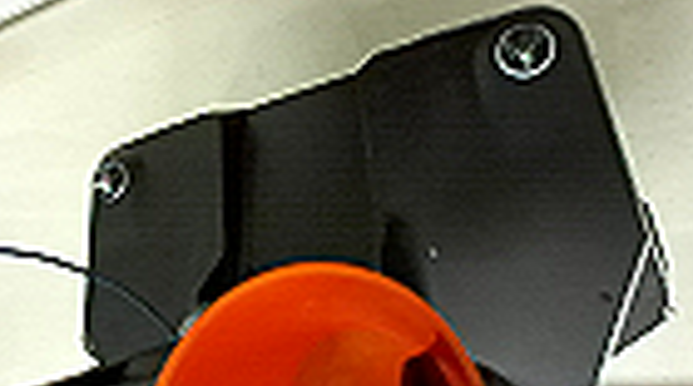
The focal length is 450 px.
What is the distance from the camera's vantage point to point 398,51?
48.0 cm

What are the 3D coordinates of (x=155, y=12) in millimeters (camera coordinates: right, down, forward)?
(-427, -409, 1024)

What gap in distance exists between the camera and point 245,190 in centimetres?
57.5

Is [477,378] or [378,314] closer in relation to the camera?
[477,378]

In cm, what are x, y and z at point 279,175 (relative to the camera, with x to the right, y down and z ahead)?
(-8.2, -2.2, 56.2)

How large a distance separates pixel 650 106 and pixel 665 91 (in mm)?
28

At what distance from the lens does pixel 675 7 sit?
606 millimetres

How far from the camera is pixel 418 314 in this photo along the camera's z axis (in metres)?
0.125

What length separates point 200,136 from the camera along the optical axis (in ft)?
1.922

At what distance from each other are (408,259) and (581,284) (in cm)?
15.1

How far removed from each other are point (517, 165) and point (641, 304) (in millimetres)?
151

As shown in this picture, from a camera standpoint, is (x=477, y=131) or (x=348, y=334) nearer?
(x=348, y=334)

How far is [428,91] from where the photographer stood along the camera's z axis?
0.456 metres

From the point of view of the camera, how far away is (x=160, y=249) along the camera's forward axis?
0.573 metres

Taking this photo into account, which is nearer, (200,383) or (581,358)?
(200,383)

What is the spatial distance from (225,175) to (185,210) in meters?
0.066

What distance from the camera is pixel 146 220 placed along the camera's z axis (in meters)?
0.595
